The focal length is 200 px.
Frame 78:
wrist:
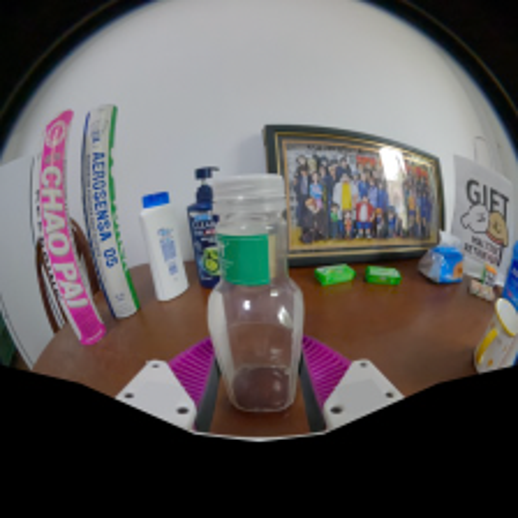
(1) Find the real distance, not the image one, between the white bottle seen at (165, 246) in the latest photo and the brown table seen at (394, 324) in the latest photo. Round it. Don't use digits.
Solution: forty centimetres
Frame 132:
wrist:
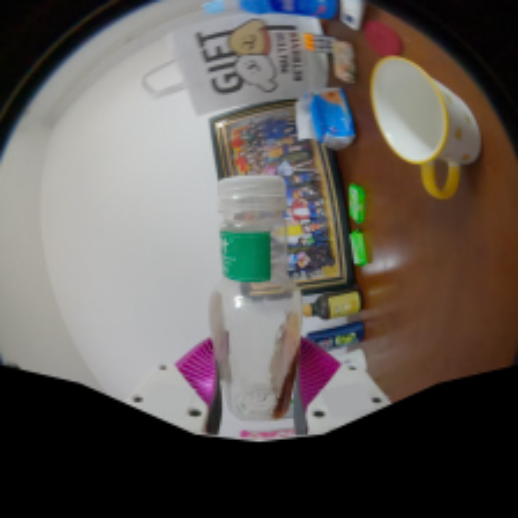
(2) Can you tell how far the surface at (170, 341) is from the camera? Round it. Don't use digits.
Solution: seventy-three centimetres
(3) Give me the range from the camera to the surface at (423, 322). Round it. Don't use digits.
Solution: twenty-two centimetres
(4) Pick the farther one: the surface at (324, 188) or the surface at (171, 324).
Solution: the surface at (171, 324)
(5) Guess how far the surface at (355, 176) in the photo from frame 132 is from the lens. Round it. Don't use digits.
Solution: forty-one centimetres
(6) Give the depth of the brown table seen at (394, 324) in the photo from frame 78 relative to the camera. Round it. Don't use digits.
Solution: twenty-five centimetres
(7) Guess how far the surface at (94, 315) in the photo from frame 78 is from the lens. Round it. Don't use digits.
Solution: twenty-three centimetres
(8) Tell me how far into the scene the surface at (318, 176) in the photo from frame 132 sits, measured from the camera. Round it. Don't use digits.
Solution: fifty-one centimetres
